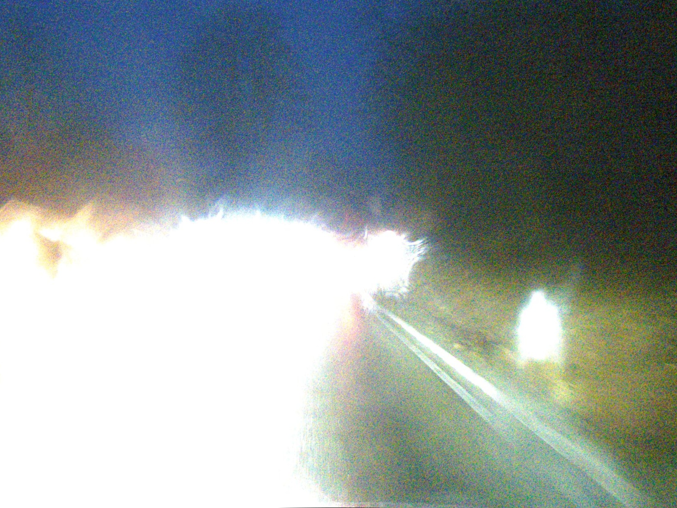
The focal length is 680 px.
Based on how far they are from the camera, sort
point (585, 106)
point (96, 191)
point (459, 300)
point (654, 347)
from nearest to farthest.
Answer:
point (654, 347) → point (585, 106) → point (459, 300) → point (96, 191)

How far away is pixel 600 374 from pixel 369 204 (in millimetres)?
25364

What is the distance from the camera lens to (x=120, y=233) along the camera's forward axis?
11.0 meters

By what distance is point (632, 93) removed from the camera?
1460 cm

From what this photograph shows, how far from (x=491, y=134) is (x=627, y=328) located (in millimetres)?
14646

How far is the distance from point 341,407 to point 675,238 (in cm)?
828

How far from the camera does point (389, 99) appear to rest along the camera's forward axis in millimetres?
24653

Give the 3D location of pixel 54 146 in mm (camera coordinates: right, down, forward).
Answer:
(-15096, -5428, 36123)

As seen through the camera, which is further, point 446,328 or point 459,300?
point 459,300

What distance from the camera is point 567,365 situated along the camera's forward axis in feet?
26.9

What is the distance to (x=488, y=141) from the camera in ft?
86.4

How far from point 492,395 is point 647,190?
7658 mm

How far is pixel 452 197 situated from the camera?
32936mm

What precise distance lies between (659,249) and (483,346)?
4330 mm

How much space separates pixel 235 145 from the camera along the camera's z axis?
69535mm

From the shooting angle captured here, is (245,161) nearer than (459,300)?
No

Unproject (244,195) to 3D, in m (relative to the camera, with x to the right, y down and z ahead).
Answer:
(-9.58, -5.71, 69.70)

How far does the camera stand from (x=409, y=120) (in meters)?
29.3

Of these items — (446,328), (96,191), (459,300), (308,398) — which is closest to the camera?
(308,398)

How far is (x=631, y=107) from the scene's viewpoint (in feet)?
49.1

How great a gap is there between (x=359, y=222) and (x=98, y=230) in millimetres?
22887

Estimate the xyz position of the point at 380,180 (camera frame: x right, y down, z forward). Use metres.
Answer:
(2.01, -3.42, 33.14)

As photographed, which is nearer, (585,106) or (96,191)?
(585,106)
